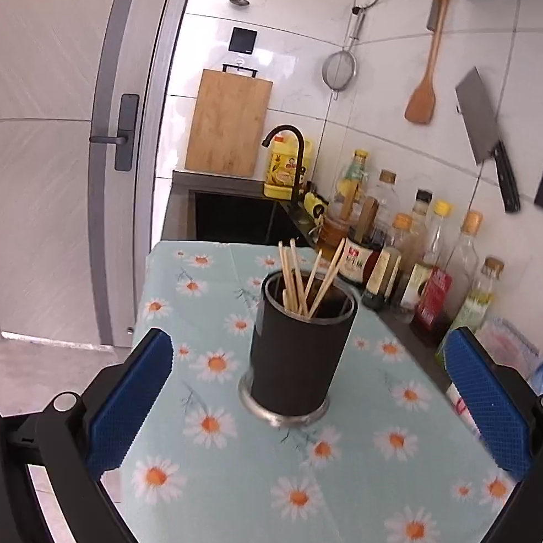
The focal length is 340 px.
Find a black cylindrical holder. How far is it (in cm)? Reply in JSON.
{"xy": [295, 351], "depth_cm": 33.1}
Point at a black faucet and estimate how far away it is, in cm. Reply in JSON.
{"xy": [282, 128], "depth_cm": 102.0}
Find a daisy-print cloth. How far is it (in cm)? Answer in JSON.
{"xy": [386, 490], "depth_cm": 29.8}
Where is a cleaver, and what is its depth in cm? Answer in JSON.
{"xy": [472, 96], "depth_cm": 55.9}
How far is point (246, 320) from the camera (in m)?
0.55
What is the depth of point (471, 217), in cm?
52.9
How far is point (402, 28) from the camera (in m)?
0.79
